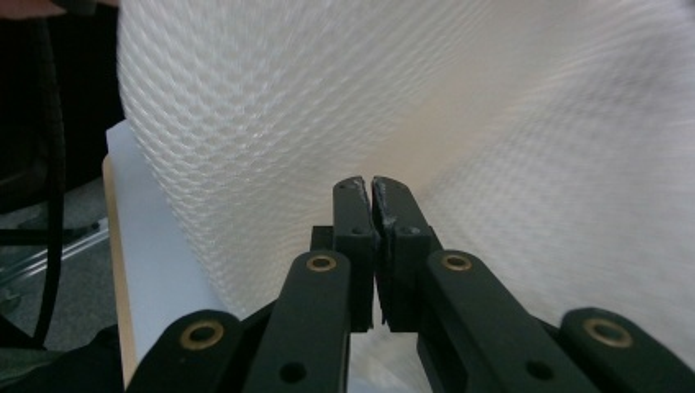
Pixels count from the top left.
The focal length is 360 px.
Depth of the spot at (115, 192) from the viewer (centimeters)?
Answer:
approximately 33.5cm
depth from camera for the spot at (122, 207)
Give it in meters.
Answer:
approximately 0.323m
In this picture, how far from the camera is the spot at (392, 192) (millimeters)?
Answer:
approximately 99mm
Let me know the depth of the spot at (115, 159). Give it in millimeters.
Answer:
approximately 364mm
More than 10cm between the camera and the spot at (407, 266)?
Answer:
no
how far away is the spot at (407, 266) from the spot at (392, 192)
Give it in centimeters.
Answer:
approximately 2.6cm
